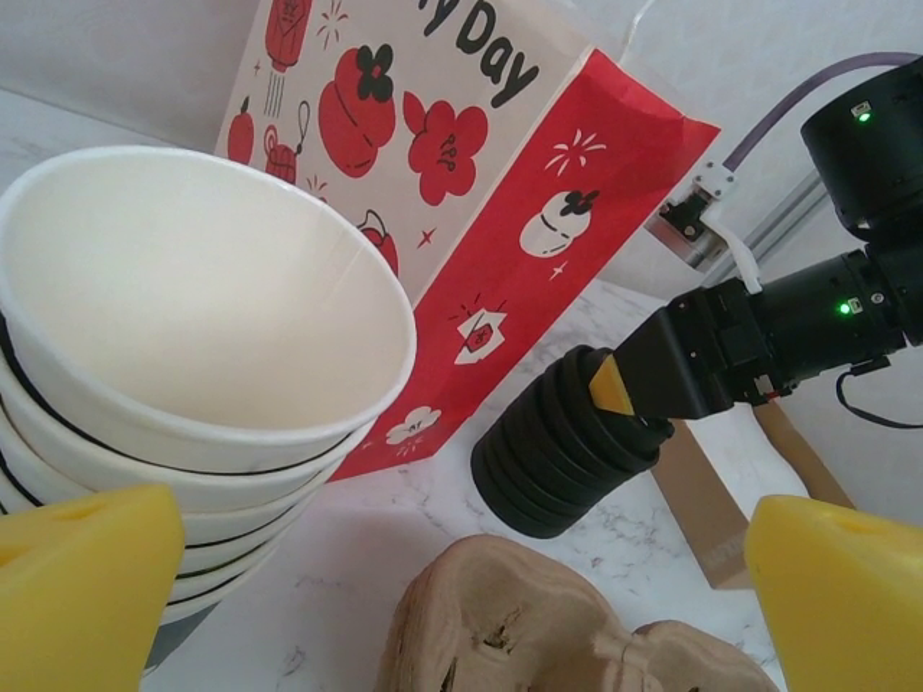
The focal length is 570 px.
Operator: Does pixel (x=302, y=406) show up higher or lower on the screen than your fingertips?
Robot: Higher
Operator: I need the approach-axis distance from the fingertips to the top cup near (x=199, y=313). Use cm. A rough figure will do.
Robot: Approx. 8cm
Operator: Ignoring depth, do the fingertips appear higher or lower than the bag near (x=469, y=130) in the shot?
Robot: Lower
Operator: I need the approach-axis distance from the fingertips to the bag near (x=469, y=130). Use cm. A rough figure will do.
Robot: Approx. 15cm
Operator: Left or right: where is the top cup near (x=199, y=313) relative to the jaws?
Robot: Left
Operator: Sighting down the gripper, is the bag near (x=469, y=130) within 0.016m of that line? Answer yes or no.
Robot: No
